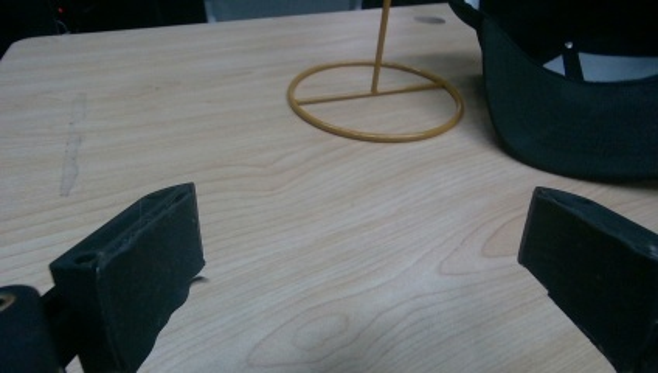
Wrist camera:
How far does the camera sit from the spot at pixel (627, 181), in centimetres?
22.9 centimetres
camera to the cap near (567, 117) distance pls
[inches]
9.3 inches
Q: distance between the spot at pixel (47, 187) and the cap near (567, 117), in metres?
0.348 metres
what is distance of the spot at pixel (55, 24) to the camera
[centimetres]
115.0 centimetres
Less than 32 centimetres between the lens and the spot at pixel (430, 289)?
yes
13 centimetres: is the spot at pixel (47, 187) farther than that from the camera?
yes
